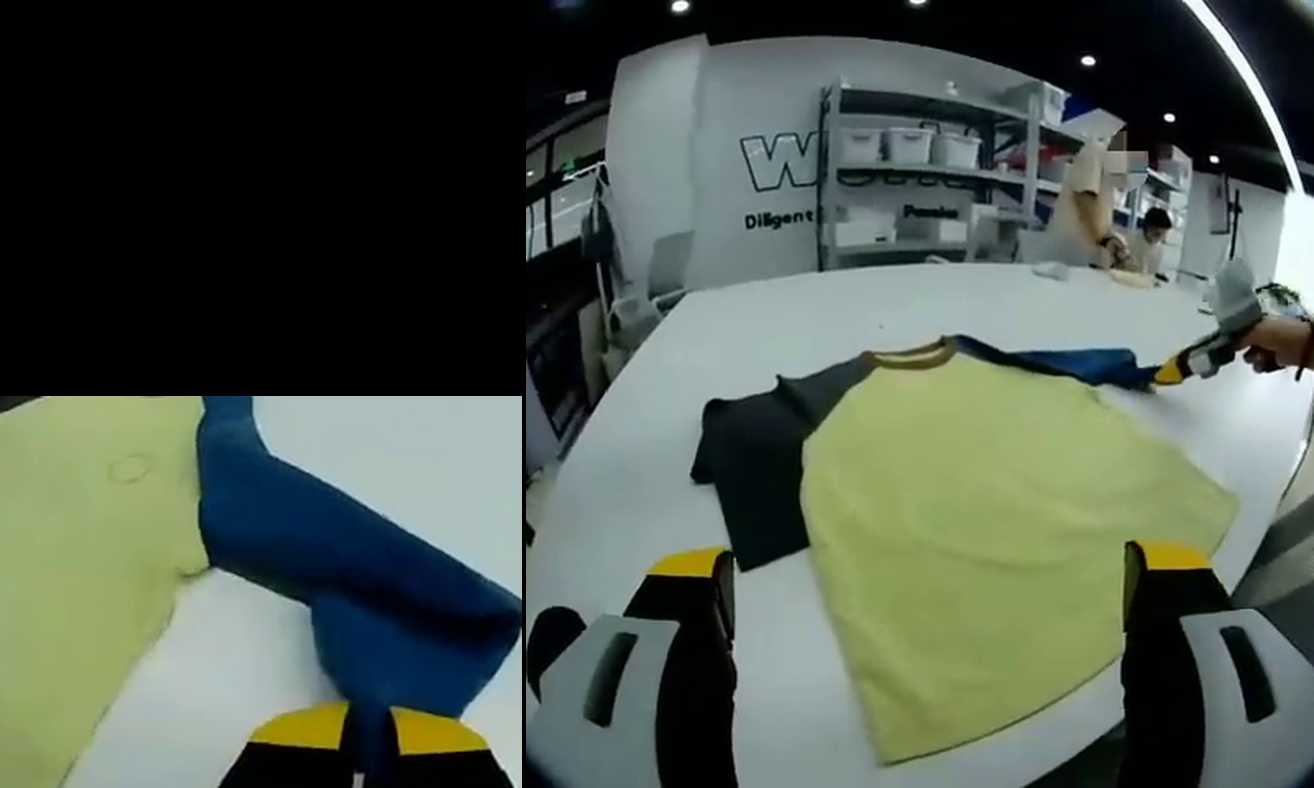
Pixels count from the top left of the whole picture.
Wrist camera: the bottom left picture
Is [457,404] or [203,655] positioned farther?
[457,404]

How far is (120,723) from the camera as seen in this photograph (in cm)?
13.8

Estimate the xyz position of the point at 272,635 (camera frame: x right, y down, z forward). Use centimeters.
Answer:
(0.4, 1.7, 15.5)

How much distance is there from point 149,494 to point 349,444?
0.118 metres

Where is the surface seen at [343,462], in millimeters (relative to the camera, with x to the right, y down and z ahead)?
(45, -72, 212)

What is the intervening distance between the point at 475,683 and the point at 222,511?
0.125 metres

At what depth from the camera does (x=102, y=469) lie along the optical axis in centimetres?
21.9

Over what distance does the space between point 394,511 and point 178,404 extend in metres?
0.167

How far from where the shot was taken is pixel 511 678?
0.131 m

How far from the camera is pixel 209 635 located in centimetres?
15.7

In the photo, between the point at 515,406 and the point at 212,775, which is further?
the point at 515,406

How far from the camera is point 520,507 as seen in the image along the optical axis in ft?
0.595

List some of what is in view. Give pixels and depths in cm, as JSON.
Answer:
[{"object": "blue sleeve", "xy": [335, 559], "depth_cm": 15.3}]

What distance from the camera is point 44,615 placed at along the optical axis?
0.165 m

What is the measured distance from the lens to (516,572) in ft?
0.519

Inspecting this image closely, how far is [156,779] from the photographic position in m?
0.126

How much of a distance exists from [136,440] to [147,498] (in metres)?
0.059

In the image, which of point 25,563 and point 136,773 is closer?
point 136,773
